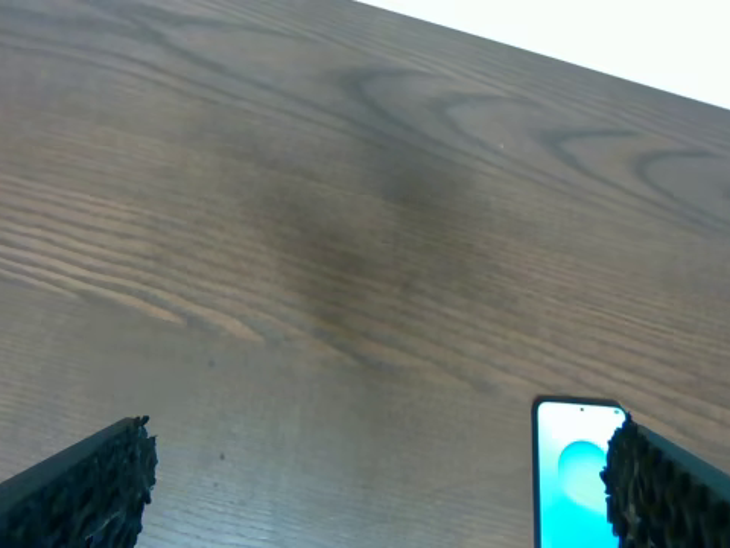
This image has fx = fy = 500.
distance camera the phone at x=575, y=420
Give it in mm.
376 millimeters

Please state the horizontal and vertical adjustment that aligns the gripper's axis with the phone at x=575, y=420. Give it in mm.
Right: 145 millimeters; down: 193 millimeters

